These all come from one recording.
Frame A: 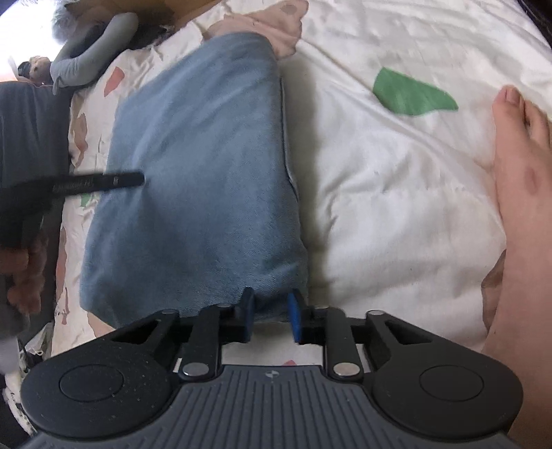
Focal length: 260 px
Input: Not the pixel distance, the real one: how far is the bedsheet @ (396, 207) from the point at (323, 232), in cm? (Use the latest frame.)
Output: 5.4 centimeters
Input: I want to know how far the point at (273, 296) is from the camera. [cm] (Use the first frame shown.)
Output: 13.2 centimeters
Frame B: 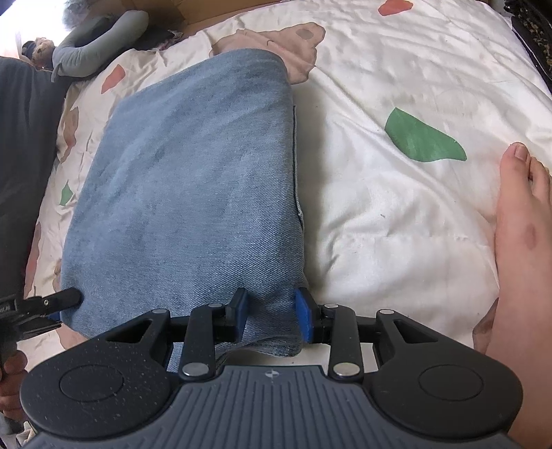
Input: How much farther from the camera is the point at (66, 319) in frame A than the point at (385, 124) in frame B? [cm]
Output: 21.9 centimeters
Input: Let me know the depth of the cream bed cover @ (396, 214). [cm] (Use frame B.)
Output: 15.9 centimeters
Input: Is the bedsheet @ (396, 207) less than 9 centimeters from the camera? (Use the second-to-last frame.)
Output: no
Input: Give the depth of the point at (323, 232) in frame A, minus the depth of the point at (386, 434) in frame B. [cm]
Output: 14.3 centimeters
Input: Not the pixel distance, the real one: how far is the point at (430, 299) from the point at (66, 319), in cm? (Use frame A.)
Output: 64.2 centimeters
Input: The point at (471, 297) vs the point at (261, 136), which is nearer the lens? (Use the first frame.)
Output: the point at (471, 297)
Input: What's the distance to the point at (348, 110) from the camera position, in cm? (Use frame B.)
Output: 20.2 centimeters
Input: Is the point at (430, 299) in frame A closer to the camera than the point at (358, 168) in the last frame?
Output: yes
